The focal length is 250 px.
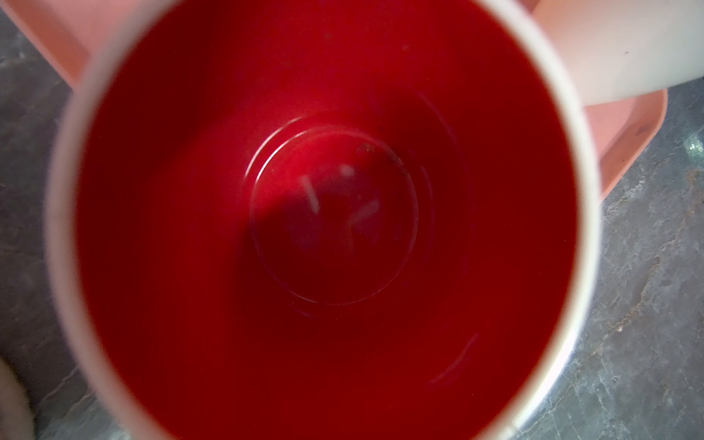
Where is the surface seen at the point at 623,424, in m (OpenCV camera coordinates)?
(0.175, 0.123, 0.158)

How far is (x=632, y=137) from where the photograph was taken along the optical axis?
6.36 inches

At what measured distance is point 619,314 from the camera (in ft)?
0.533

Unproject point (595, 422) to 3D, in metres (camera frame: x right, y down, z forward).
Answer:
(0.153, 0.119, 0.154)

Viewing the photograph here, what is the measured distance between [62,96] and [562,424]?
0.303 m

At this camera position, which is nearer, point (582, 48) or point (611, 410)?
point (582, 48)

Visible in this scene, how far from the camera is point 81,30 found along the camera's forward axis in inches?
4.15

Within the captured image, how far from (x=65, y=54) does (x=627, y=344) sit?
334mm

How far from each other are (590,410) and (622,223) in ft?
0.376

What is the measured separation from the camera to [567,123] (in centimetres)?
4.1

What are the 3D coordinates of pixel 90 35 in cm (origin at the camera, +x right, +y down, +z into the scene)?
(-11.1, -7.3, 10.6)

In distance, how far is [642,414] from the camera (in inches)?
6.37

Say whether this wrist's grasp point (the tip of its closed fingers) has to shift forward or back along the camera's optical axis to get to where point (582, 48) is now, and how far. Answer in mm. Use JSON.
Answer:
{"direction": "forward", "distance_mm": 21}

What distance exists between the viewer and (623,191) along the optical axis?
0.553 ft

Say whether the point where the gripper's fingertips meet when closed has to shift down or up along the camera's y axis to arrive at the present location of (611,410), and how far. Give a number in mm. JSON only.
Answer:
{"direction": "down", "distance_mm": 63}

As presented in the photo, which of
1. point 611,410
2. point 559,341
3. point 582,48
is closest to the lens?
point 559,341

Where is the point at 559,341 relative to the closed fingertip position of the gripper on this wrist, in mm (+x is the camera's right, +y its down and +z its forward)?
(35, -32, -53)

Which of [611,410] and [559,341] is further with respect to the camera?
[611,410]

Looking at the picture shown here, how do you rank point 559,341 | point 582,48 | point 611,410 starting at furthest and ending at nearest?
point 611,410, point 582,48, point 559,341

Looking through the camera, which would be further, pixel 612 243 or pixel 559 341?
pixel 612 243

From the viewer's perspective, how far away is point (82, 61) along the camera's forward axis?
0.103 m

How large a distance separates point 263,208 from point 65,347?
0.097 meters

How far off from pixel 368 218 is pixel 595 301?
0.540 ft

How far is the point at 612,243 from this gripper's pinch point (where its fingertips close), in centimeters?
19.2

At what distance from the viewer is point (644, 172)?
0.173m

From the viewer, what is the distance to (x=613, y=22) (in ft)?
0.333
